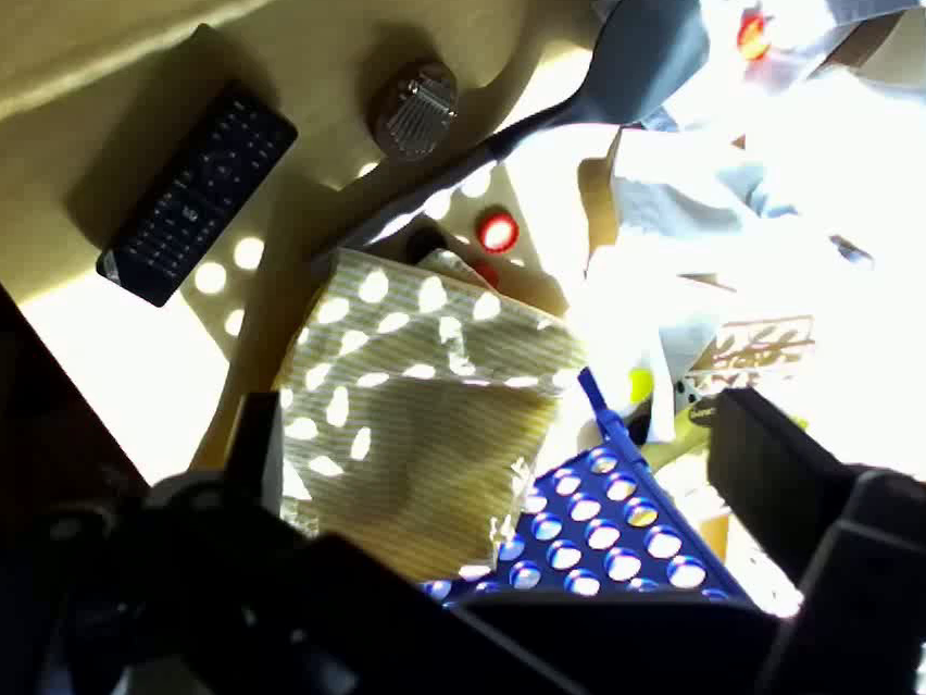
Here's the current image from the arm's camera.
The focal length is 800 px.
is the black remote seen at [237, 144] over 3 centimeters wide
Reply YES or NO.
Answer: YES.
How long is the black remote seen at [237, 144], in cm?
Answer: Roughly 15.6 centimeters.
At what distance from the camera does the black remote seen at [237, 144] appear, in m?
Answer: Roughly 0.512 meters.
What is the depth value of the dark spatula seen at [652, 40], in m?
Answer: Roughly 0.507 meters.
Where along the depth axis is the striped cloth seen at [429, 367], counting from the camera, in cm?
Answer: Roughly 62.6 centimeters.
